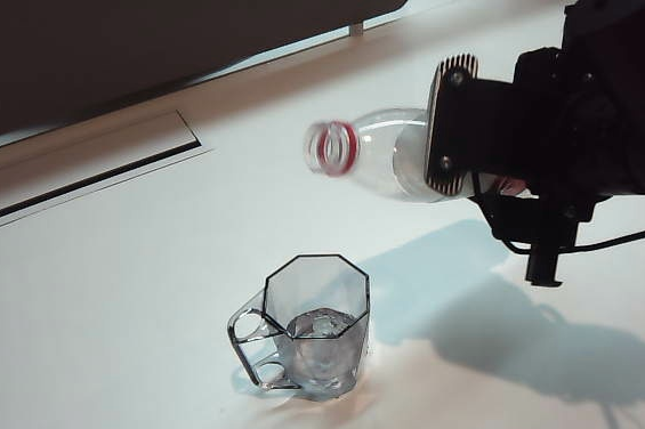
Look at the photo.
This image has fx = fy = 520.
Question: If you rotated this photo by 180 degrees, would the mug seen at (x=305, y=345) be the higher of the two, compared with the bottle seen at (x=376, y=151)?
(A) yes (B) no
Answer: (A) yes

Question: Counting pixel rows from the top of the image, which of the mug seen at (x=305, y=345) or the bottle seen at (x=376, y=151) has the higher row index?
(A) the bottle (B) the mug
Answer: (B) the mug

